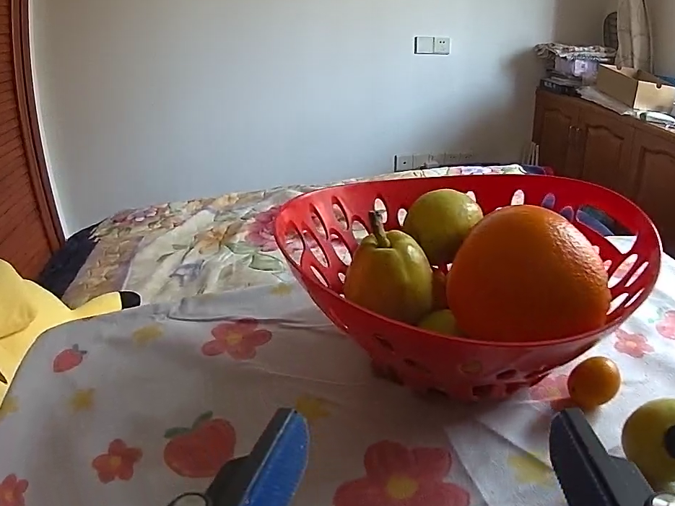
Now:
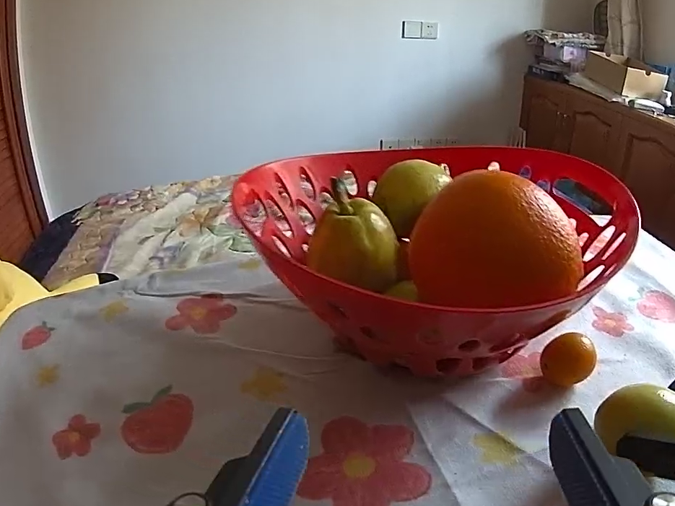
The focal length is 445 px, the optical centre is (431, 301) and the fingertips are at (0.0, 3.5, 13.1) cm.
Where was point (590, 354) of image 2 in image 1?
[614, 376]
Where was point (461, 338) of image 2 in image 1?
[499, 367]
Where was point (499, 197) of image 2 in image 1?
[534, 236]
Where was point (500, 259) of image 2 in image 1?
[536, 295]
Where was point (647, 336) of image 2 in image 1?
[666, 356]
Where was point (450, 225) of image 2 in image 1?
[486, 262]
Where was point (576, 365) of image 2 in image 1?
[601, 387]
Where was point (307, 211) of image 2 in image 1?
[342, 241]
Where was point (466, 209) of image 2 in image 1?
[502, 247]
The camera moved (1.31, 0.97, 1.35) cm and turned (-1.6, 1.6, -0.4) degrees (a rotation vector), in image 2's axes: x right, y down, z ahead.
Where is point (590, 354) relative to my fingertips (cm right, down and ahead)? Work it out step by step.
Match in image 1: (614, 376)
Lens distortion: too large to triangulate
Depth by eye ≈ 25.1 cm
Right of the camera ≈ 9.5 cm
Down from the camera ≈ 3.2 cm
From the fingertips = (right, down, depth) − fingertips = (9.5, 3.2, 25.1) − (0.0, 3.5, 13.1) = (9.5, -0.3, 12.0) cm
If I closed now, would that point be between the fingertips? no
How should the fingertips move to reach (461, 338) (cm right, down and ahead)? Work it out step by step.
Match in image 1: (499, 367)
Lens distortion: small
With the camera's turn undone = (499, 367) rotated by (1.6, -1.6, 0.4) degrees = (486, 355)
Parallax in x = 486 − 461 = 25 px
Pixels from centre = 486 − 431 = 55 px
Depth = (focal length × move right − pixels from centre × move ahead) / parallax = (445 × 1.31 − 55 × 1.35) / 25 = (582.95 − 74.25) / 25 = 508.7 / 25 = 20.3 cm
Right of the camera = (x − centre x) × depth / focal length = (461 − 431) × 20.3 / 445 = 1.4 cm
Down from the camera = (y − centre y) × depth / focal length = (338 − 301) × 20.3 / 445 = 1.7 cm
From the fingertips = (right, down, depth) − fingertips = (1.4, 1.7, 20.3) − (0.0, 3.5, 13.1) = (1.4, -1.8, 7.2) cm
If I closed now, would that point be between the fingertips? no
